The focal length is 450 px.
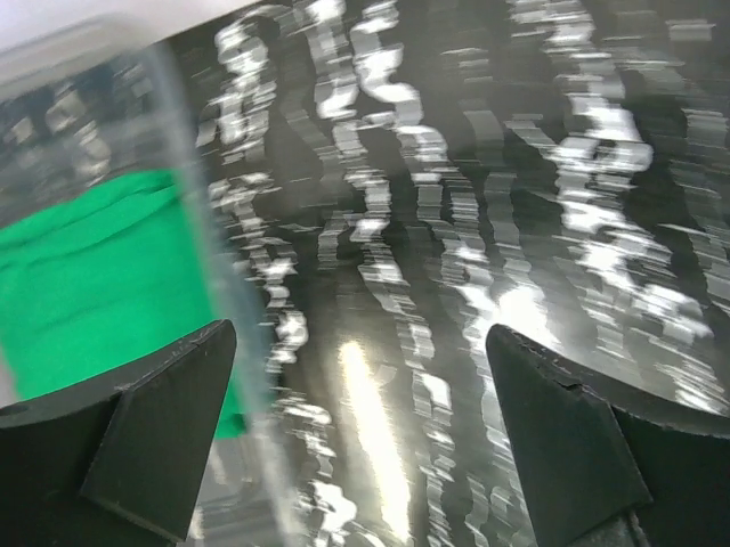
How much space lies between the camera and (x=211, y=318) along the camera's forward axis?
0.357 meters

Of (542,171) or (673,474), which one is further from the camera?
(542,171)

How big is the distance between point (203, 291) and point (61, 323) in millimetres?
121

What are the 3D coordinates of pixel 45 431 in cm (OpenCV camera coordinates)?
(-4.5, 2.1, 6.1)

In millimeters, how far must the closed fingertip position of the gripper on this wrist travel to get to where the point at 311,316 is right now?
220

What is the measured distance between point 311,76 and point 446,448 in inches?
12.53

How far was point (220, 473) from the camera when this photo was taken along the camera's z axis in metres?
0.379

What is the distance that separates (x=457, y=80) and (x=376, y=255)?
0.492ft

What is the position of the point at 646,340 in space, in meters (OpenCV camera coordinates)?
(0.213, 0.048, 0.336)

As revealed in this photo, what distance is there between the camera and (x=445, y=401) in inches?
13.99

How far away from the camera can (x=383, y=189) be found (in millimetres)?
353

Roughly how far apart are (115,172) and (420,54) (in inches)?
10.71

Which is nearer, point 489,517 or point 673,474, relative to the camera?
point 673,474

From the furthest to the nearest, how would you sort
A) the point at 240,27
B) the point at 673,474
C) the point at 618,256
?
the point at 240,27 → the point at 618,256 → the point at 673,474

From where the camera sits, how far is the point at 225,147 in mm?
367

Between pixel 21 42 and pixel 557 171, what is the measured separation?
1.348ft

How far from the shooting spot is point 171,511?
0.102 m

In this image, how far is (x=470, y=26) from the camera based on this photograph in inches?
13.39

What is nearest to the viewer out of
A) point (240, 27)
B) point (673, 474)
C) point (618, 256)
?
point (673, 474)

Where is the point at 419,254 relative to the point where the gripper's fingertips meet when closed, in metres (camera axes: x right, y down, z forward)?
(0.043, -0.037, 0.203)

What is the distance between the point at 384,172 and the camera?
13.88 inches

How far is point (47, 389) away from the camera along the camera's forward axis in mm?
367

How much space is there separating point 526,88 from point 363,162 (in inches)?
5.38

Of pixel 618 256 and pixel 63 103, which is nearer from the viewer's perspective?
pixel 618 256

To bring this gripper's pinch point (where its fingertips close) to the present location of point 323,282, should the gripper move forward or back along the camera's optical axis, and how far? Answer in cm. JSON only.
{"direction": "forward", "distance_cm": 21.3}

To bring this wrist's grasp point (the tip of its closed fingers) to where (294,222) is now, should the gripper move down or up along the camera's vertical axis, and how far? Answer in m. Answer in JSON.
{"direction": "up", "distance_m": 0.064}

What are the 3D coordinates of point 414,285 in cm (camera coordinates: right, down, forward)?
(3.8, 0.6, 35.4)
